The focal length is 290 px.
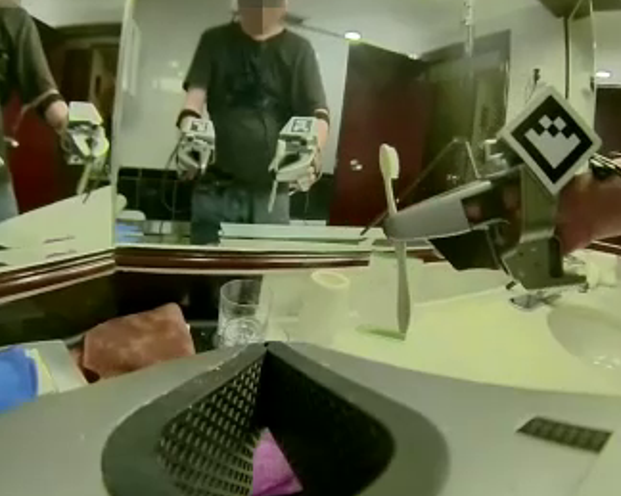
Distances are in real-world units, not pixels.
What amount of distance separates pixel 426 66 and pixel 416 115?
0.435m

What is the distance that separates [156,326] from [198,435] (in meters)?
0.356

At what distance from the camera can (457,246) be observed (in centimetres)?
26.2

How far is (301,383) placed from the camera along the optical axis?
0.287 ft

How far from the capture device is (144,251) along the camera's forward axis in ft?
1.264

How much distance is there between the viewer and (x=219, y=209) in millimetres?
1055

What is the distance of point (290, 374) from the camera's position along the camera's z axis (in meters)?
0.093

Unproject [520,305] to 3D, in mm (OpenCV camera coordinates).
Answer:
(551, 164, 705)

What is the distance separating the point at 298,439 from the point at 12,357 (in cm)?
31.6

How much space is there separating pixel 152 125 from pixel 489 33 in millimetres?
2193

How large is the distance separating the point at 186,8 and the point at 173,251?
70.46 inches

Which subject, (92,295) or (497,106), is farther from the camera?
(497,106)

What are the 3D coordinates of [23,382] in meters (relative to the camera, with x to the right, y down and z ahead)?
(-0.258, 0.141, 0.187)

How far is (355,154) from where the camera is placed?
2014 mm

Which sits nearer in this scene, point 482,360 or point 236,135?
point 482,360

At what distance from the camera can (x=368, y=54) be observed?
1.828 meters

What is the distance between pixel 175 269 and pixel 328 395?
39.2cm

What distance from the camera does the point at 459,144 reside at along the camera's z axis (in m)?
0.969

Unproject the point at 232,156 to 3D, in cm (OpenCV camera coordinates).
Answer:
(-28.5, -34.0, 100.7)

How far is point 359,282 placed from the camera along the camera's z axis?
1.749ft

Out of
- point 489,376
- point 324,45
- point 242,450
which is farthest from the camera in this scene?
point 324,45

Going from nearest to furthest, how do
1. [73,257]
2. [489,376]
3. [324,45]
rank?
1. [73,257]
2. [489,376]
3. [324,45]
